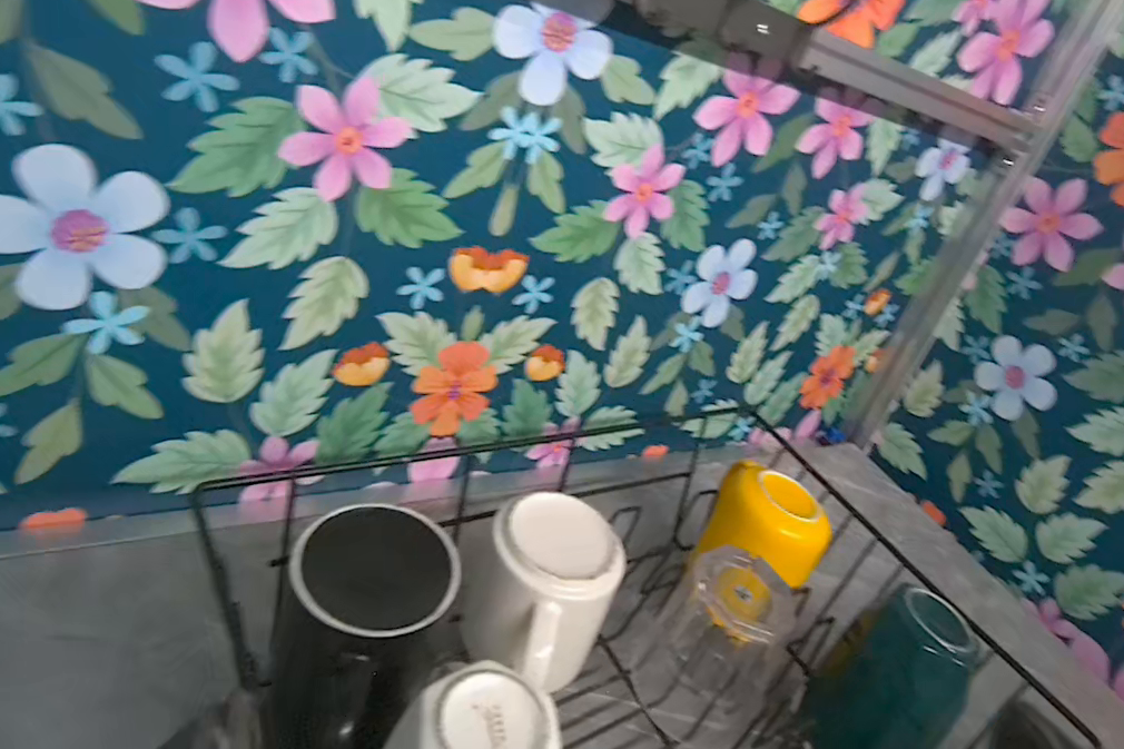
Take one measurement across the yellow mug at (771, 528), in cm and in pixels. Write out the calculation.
Real span ≈ 8.1 cm
Edges: (715, 506), (825, 550)
Span in the image = √((825 − 715)² + (550 − 506)²) = 118 px
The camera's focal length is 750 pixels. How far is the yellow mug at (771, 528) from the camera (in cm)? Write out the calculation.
Depth = focal length × real span ÷ span in the image = 750 × 8.1 ÷ 118 = 51.5 cm
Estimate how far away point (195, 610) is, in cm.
44.5
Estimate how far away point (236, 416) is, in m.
0.511
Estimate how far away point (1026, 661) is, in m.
0.705
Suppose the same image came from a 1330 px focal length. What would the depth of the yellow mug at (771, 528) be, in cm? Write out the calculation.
Depth = focal length × real span ÷ span in the image = 1330 × 8.1 ÷ 118 = 91.3 cm
